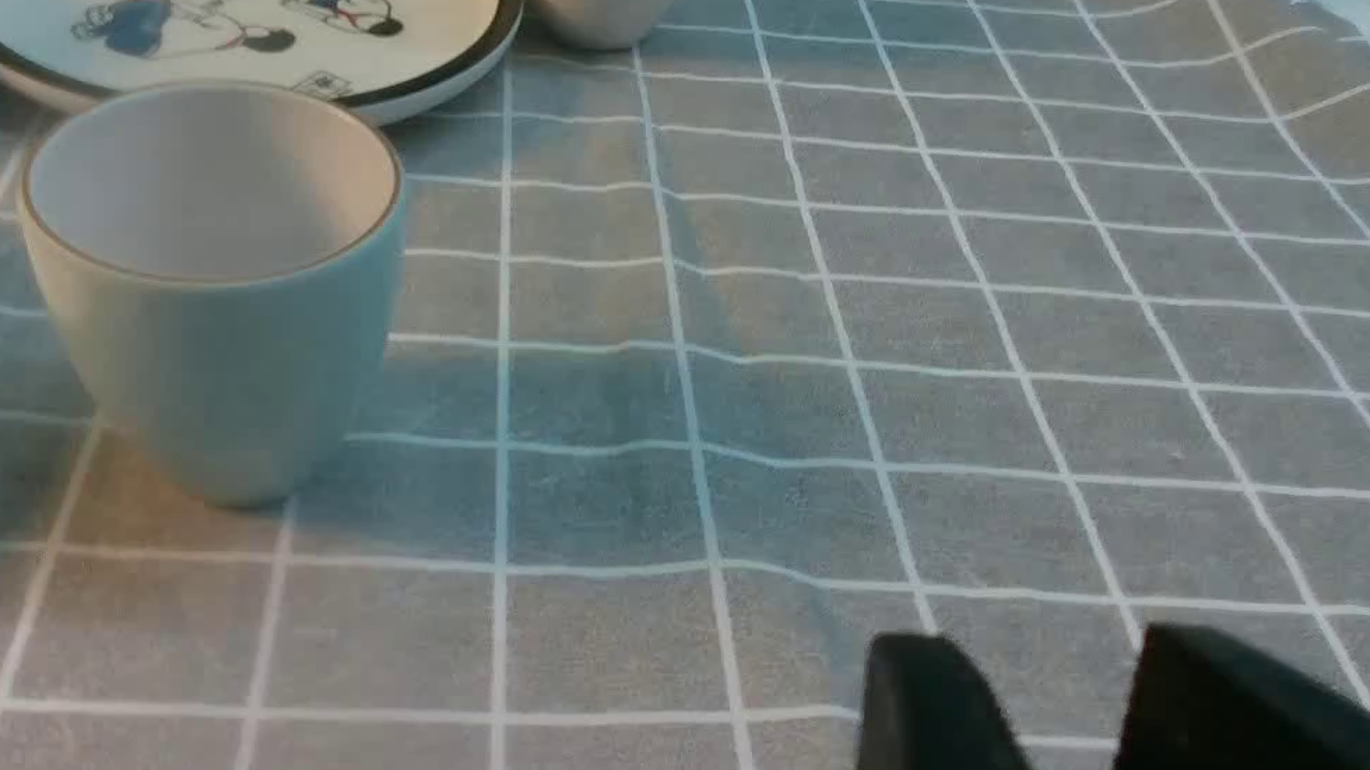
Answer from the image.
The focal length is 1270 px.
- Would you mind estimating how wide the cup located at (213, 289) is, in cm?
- Around 6.8 centimetres across.
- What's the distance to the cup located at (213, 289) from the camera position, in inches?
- 9.1 inches from the camera.
